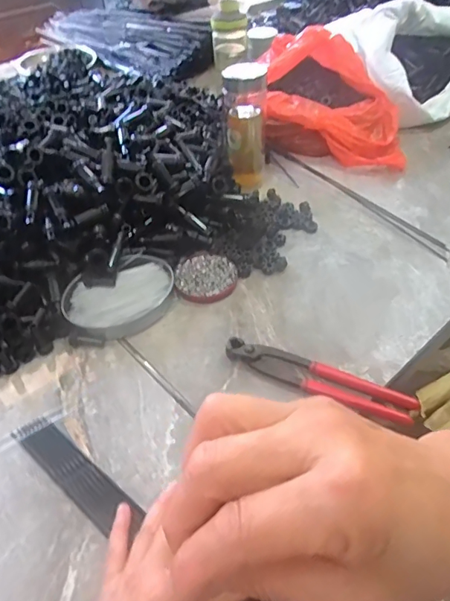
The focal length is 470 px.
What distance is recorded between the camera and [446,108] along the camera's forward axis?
34.77 inches

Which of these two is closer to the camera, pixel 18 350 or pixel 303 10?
pixel 18 350

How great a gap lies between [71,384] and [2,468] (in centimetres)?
10.3

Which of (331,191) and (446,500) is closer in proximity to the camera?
(446,500)

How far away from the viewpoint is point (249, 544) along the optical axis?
152 millimetres

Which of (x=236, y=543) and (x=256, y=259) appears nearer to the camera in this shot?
(x=236, y=543)

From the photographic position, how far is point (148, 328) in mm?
560

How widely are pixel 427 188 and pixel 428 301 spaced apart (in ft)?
0.882

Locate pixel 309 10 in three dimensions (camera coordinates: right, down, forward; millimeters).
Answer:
(220, -759, 1218)

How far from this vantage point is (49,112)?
746 mm

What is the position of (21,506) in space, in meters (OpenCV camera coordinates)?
(-0.179, 0.181, 0.415)

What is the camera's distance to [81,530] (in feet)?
1.305

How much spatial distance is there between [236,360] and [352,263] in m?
0.228

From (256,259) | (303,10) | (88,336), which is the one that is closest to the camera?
(88,336)

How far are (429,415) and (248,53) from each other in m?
0.800

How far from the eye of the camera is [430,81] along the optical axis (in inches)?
37.53

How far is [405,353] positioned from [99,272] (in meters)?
0.366

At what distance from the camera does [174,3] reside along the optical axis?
5.402 ft

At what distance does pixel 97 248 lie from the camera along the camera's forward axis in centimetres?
55.6

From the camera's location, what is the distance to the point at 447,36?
96.7cm

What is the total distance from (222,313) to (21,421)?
0.248m

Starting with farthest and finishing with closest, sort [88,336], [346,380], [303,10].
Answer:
1. [303,10]
2. [88,336]
3. [346,380]

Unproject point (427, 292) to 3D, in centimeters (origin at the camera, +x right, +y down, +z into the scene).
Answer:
(25.2, -1.0, 58.3)
